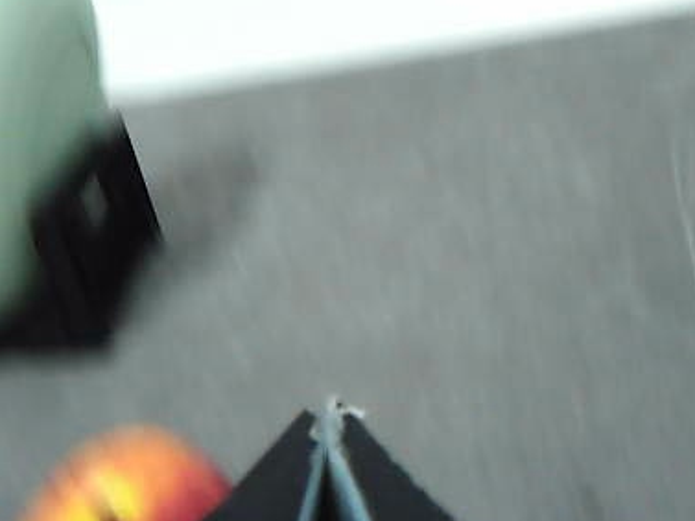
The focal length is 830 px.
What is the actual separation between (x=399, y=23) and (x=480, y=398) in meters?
0.465

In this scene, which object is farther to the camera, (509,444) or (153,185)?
(153,185)

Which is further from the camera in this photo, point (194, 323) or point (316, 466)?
point (194, 323)

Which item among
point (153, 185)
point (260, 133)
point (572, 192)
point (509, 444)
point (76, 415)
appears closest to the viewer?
point (509, 444)

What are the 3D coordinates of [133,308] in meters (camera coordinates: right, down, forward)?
(-0.120, 0.027, 0.464)

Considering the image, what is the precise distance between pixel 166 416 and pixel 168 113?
16.42 inches

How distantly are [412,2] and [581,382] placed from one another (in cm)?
46.6

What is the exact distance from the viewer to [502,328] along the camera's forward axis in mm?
389

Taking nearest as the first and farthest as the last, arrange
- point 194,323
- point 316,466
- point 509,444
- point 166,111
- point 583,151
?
point 316,466 < point 509,444 < point 194,323 < point 583,151 < point 166,111

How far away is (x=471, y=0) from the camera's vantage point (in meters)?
0.718

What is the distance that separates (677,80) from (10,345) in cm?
47.8

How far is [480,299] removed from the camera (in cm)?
41.3

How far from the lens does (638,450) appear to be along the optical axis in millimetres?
312

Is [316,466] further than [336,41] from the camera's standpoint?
No

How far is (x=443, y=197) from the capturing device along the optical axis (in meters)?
0.512

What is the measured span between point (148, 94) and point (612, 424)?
58.2cm

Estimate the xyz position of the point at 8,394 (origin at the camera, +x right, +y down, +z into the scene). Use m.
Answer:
(-0.169, 0.067, 0.412)

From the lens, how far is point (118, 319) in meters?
0.455

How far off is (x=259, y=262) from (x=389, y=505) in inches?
15.42

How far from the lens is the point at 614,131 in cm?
54.9

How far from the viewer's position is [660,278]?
40.0 centimetres

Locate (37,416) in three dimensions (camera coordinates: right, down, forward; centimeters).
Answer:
(-14.7, 7.4, 39.3)

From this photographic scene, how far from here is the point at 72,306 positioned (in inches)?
16.30
